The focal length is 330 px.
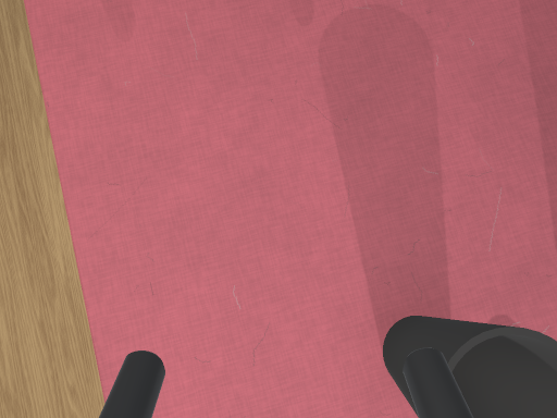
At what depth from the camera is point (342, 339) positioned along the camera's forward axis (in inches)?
8.33

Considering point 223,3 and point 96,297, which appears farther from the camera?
point 223,3

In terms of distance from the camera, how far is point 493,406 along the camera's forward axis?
16.9cm

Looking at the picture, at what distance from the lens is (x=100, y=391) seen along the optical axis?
3.298ft

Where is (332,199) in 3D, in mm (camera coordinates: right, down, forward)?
(36, -6, 225)

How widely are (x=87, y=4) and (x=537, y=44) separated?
0.333 m

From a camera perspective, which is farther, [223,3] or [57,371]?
[57,371]

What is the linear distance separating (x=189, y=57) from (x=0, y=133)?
4.077 ft

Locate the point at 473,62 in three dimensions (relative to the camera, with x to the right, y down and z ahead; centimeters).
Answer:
(14.3, -10.7, 24.3)

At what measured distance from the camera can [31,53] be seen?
3.798ft

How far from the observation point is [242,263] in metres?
0.217

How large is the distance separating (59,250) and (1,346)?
12.80 inches

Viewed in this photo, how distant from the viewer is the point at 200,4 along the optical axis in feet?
0.797

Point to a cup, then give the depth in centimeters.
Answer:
(487,368), 18.0 centimeters

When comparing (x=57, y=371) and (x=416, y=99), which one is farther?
(x=57, y=371)

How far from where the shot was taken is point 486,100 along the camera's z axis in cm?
23.9

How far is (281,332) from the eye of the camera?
211 mm

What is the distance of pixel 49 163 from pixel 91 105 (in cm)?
108.1
